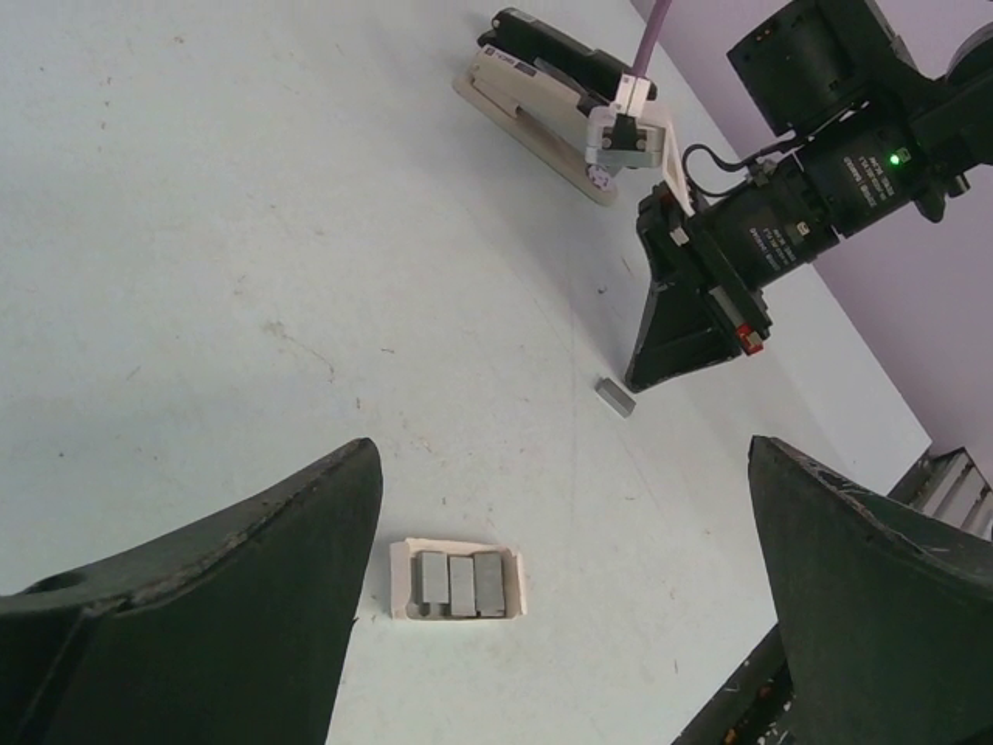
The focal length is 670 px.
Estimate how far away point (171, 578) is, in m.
0.075
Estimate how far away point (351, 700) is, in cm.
25.6
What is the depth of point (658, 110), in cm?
34.7
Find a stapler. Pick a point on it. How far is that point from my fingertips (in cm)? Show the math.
Where the fingertips would meet: pixel (564, 454), depth ≈ 14.9 cm
Stapler: pixel (551, 89), depth ≈ 49.1 cm
Ahead = object depth - fingertip depth = 49.1 - 14.9 = 34.2 cm
Right of the fingertips ≈ -1.3 cm
Down from the fingertips ≈ -22.9 cm
Distance = √(ahead² + right² + down²) = √(34.2² + (-1.3)² + (-22.9)²) = 41.2 cm
